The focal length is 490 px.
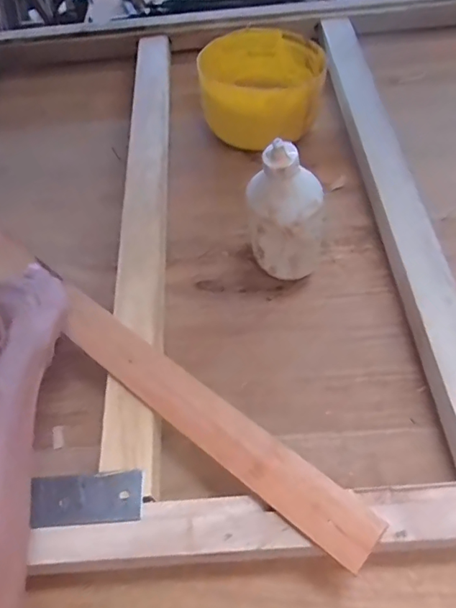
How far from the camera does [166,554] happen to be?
0.354 meters

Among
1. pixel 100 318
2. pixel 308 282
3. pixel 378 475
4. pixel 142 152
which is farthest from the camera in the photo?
pixel 142 152

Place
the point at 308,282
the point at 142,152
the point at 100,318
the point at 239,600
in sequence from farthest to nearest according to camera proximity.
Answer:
the point at 142,152
the point at 308,282
the point at 100,318
the point at 239,600

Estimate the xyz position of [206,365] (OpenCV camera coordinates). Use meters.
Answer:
(-0.022, 0.063, 0.496)

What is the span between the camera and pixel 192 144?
2.243ft

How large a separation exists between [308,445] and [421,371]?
0.131 metres

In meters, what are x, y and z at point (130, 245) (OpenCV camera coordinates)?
(-0.109, -0.065, 0.543)

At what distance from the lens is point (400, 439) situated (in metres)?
0.436

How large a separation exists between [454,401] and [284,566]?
0.640 feet

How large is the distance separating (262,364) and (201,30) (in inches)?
25.28

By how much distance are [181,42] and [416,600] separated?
2.798 feet

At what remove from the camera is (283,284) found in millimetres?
542

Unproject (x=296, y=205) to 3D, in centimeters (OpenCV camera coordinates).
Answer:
(6.3, -9.0, 44.8)

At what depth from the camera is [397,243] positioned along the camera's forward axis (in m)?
0.517

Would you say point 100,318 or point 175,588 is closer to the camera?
point 175,588

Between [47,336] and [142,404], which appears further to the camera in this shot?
[142,404]

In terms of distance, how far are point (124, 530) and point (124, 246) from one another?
0.977ft

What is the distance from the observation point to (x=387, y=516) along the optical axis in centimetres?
36.0

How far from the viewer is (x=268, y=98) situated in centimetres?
57.8

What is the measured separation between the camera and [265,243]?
529mm

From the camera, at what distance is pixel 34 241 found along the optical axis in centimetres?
59.9

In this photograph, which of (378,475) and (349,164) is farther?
(349,164)

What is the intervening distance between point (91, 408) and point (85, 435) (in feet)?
0.088
